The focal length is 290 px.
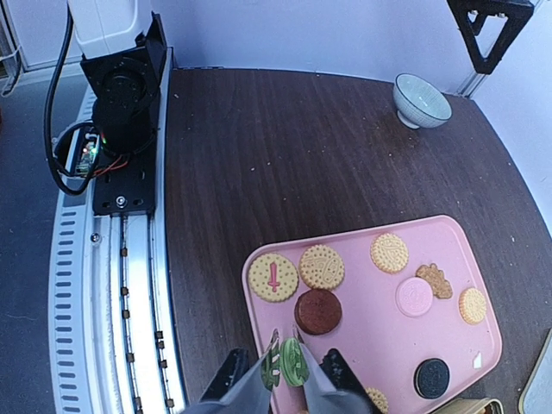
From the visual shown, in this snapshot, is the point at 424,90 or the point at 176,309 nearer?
the point at 176,309

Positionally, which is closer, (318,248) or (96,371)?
(96,371)

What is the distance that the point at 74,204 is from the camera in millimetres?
265

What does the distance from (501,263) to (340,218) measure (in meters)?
0.29

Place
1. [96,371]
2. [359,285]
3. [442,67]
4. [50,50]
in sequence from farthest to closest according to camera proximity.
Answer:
[442,67], [50,50], [359,285], [96,371]

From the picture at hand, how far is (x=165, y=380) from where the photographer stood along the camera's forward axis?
0.21m

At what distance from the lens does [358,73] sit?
564 mm

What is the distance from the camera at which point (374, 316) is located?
0.28 metres

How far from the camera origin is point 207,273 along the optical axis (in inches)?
10.65

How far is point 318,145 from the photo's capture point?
0.39 m

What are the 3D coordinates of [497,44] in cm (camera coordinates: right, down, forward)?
(17.0, -12.6, 16.1)

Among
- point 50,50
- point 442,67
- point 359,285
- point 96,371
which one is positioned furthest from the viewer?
point 442,67

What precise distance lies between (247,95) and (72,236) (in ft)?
0.98

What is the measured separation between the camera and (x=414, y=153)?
427mm

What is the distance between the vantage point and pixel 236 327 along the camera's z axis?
0.25 m

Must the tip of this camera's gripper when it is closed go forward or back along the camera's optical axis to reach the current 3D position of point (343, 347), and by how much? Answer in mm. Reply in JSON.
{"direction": "forward", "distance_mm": 166}

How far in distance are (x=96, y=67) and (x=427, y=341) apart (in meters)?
0.42

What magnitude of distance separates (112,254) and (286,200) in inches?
7.75

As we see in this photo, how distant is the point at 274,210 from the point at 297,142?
109 millimetres

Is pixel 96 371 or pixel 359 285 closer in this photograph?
pixel 96 371

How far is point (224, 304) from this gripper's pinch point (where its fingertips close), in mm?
180

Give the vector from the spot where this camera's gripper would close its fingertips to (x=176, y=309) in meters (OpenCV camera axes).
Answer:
(-0.097, 0.042, 0.155)

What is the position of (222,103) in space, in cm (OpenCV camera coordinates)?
(-8.0, -14.1, 38.7)

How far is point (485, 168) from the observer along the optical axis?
46.8 cm

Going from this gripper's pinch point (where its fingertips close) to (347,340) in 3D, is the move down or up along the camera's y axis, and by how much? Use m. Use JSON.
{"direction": "down", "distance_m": 0.079}

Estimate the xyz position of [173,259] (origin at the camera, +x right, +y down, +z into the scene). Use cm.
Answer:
(-10.3, 5.3, 26.9)

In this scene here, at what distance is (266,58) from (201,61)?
0.389ft
